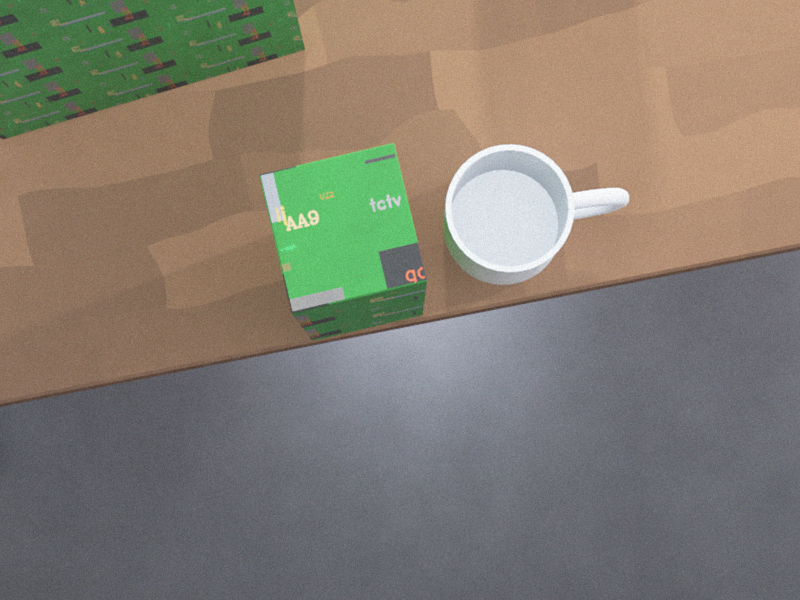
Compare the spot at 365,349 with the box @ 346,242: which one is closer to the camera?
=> The box @ 346,242.
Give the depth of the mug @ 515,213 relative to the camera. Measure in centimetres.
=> 111.1 cm.
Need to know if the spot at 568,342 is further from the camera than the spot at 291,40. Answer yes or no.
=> Yes.
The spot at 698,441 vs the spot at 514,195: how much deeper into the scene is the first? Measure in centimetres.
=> 76.3 cm.
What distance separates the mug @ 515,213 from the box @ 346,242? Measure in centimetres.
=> 23.3 cm.
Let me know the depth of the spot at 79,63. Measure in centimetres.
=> 99.9 cm.
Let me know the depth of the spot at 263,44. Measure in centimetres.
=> 107.9 cm.
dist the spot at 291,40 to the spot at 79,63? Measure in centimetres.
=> 14.6 cm.
